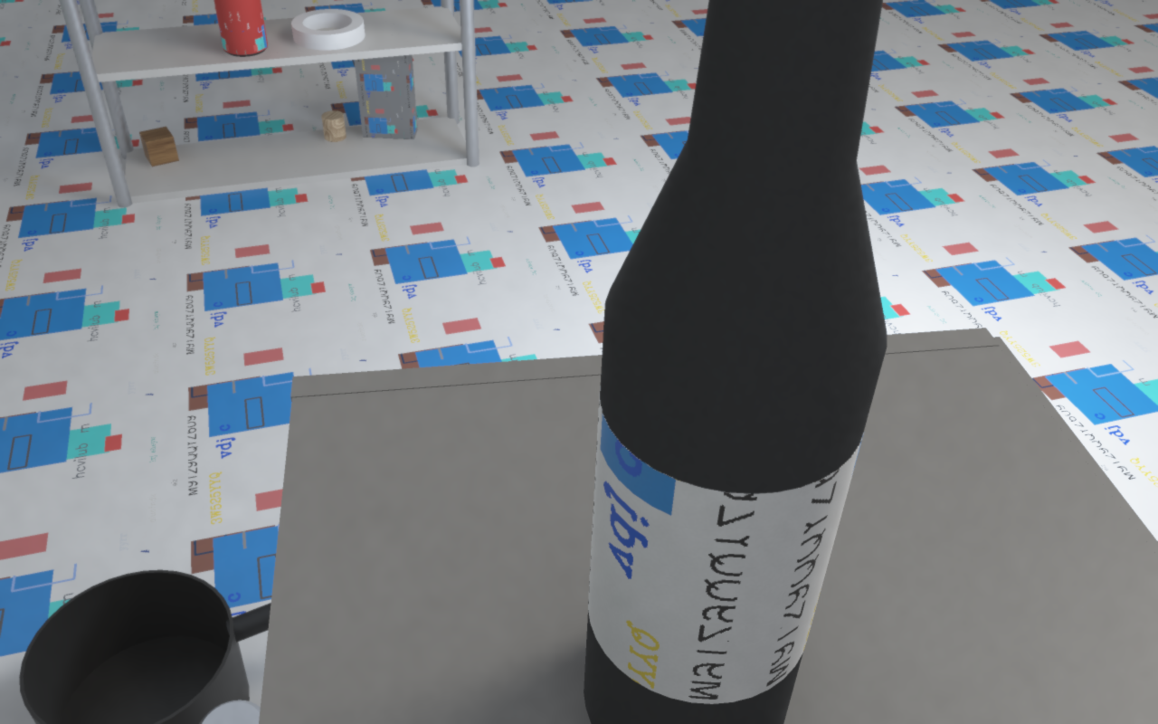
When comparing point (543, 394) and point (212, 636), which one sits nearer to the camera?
point (543, 394)

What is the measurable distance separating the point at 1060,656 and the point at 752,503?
6.63 inches

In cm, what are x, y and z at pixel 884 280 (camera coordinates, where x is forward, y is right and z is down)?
(151.1, 45.0, -12.1)

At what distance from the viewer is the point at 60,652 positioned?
90.7cm

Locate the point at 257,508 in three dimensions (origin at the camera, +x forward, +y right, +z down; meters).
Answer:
(1.123, -0.352, 0.160)

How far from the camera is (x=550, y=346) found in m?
1.364

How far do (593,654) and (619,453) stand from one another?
82 millimetres

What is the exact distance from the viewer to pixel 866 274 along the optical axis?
0.198 m

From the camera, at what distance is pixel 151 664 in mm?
960

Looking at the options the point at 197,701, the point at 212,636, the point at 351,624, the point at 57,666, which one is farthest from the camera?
the point at 212,636

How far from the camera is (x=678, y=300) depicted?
195 mm

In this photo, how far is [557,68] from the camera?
2.082m

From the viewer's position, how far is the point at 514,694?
30.3cm

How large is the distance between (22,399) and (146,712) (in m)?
0.515

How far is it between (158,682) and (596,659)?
2.642 feet

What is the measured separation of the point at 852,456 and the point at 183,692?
0.878 metres

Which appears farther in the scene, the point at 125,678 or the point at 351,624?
the point at 125,678

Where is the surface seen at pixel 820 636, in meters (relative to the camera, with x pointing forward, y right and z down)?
(0.322, 0.076, 0.086)

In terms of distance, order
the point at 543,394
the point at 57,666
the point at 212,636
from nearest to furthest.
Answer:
the point at 543,394 < the point at 57,666 < the point at 212,636

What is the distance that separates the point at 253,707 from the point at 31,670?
0.744ft

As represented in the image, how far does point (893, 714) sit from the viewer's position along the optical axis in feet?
0.989

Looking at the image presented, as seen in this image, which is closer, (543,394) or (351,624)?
(351,624)

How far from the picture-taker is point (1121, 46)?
2.264 meters
